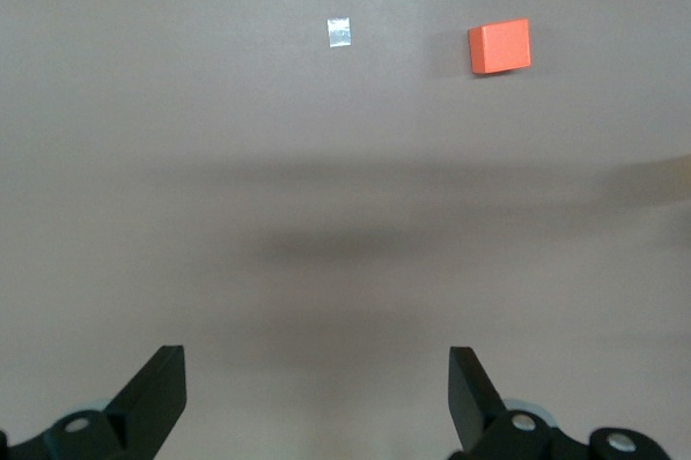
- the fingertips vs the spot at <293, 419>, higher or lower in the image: higher
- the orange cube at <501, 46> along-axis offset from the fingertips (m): 0.319
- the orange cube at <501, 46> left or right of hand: right
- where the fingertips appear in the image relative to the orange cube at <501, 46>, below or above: below
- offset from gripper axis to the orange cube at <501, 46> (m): right: 0.172, up: 0.182
